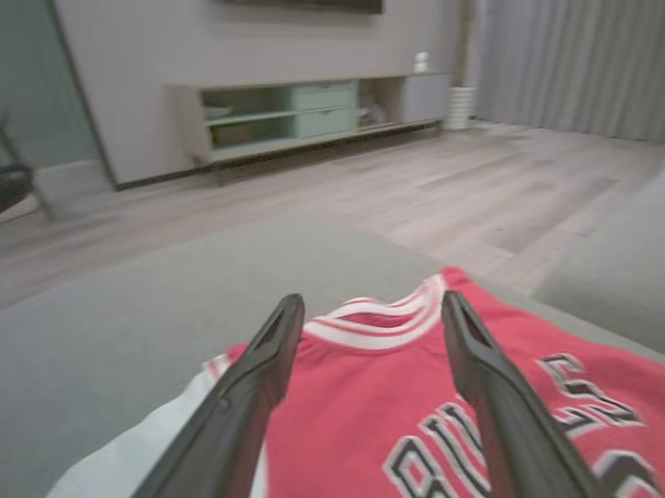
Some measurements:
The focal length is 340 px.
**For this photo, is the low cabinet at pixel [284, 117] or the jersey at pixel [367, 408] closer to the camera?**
the jersey

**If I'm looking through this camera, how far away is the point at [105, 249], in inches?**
roughly 55.1 inches

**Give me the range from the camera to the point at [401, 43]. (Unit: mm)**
roughly 2796 millimetres

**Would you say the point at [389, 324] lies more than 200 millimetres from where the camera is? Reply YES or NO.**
YES

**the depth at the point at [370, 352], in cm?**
roughly 24.5 centimetres

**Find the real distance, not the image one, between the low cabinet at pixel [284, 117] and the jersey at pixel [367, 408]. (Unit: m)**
roughly 2.187 metres

